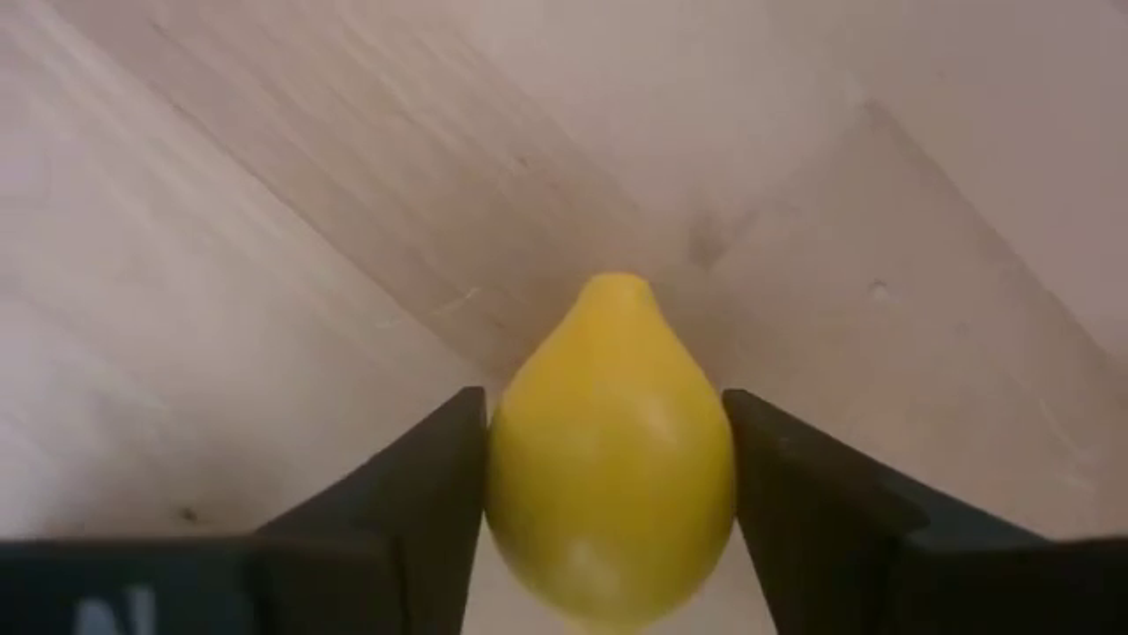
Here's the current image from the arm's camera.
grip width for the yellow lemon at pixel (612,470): 4 cm.
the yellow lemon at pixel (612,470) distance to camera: 9 cm.
